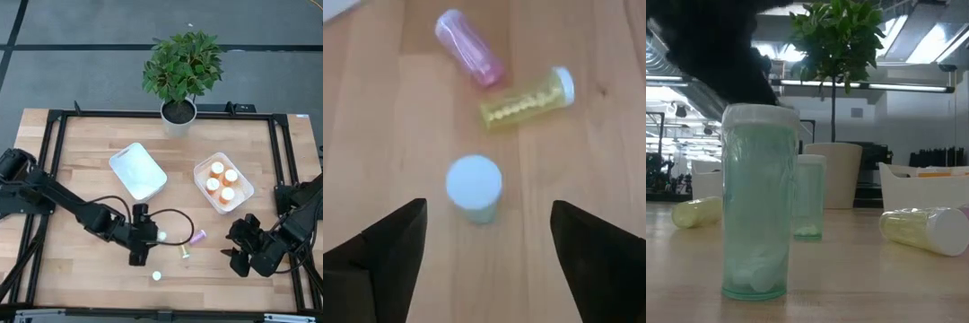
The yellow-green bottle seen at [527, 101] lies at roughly 203 mm from the camera.
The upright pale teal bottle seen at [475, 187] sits 134 mm from the camera.
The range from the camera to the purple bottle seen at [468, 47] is 219 mm.
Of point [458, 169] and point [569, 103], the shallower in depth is point [458, 169].
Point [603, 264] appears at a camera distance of 75 mm.
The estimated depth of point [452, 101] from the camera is 222 mm.
